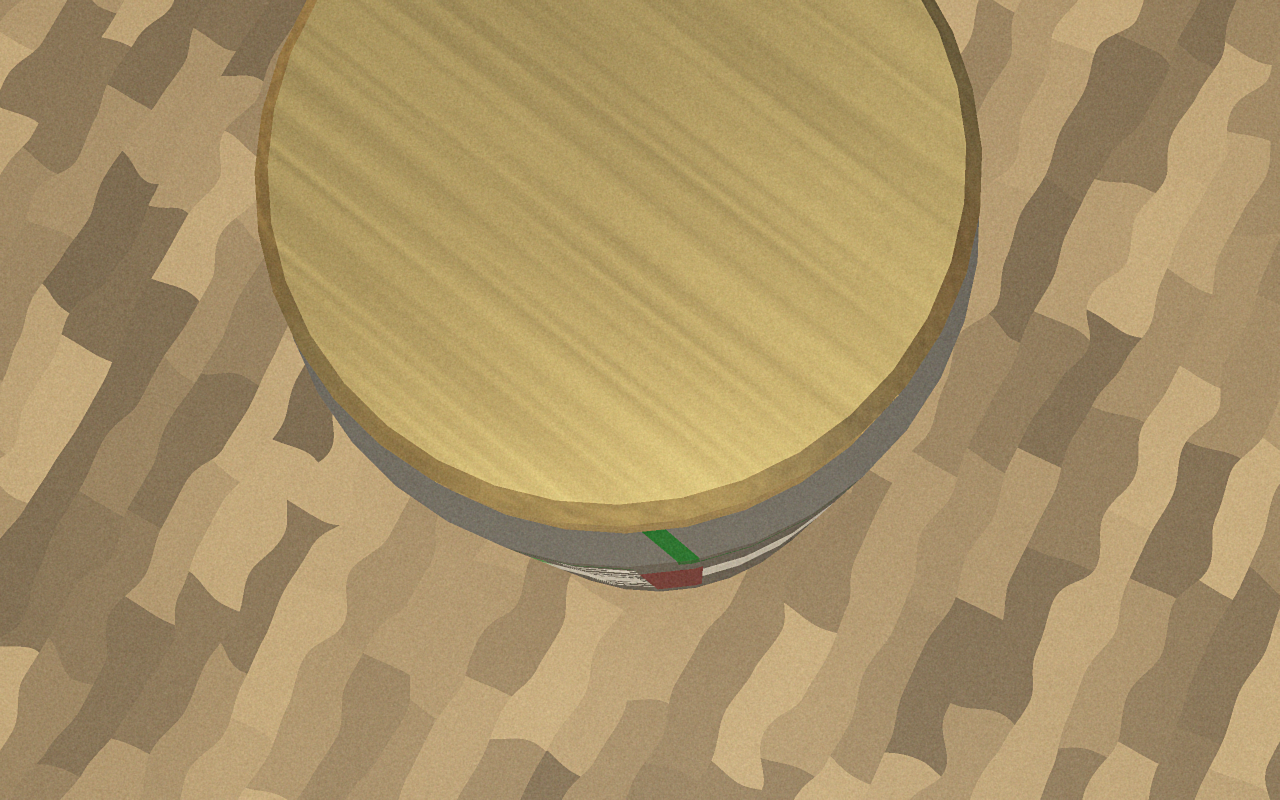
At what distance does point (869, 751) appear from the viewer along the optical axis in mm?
277

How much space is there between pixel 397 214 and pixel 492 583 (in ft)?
0.51

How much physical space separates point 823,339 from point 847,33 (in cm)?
3.2

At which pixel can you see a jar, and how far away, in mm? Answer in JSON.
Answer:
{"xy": [622, 258], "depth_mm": 141}

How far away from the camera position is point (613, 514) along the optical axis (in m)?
0.14

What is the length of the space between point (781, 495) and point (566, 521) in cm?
2.7

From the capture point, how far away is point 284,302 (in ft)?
0.47

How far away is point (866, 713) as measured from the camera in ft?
0.91

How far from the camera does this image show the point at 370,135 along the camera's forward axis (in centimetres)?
14.4

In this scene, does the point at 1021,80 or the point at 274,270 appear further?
the point at 1021,80

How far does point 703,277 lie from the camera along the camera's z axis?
14.0 centimetres

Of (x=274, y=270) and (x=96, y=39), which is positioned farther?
(x=96, y=39)

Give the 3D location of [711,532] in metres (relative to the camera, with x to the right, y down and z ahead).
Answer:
(0.008, 0.015, 0.154)

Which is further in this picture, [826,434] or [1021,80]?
[1021,80]

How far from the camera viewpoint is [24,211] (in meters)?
0.30

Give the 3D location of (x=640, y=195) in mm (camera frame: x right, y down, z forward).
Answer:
(0, -21, 142)

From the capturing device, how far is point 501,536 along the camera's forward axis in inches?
6.13

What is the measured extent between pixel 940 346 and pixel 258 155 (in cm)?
7.7
